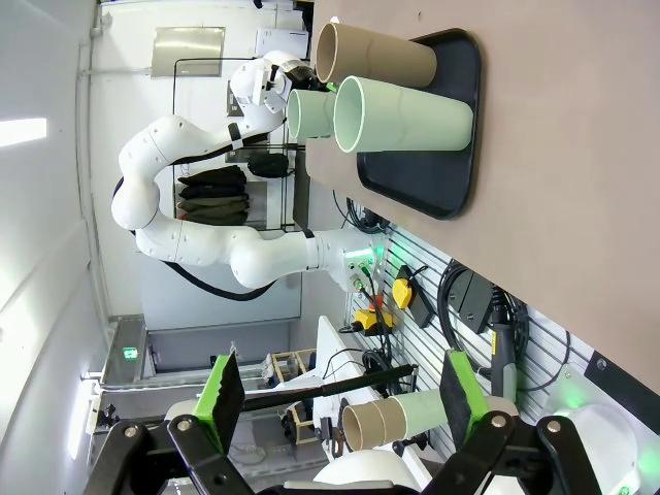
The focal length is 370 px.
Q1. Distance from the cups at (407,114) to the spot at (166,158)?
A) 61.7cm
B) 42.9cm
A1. A

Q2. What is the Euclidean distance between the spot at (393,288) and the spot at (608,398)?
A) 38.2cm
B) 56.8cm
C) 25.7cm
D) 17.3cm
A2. B

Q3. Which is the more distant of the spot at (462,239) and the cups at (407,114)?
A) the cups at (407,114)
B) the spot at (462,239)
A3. B

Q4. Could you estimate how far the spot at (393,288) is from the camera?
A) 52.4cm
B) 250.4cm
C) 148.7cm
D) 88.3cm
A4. D

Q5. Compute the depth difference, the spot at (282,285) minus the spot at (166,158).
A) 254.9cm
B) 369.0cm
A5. B

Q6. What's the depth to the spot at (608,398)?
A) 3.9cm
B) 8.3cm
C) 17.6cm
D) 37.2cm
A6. D

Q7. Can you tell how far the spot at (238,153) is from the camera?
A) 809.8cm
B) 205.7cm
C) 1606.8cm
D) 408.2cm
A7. D

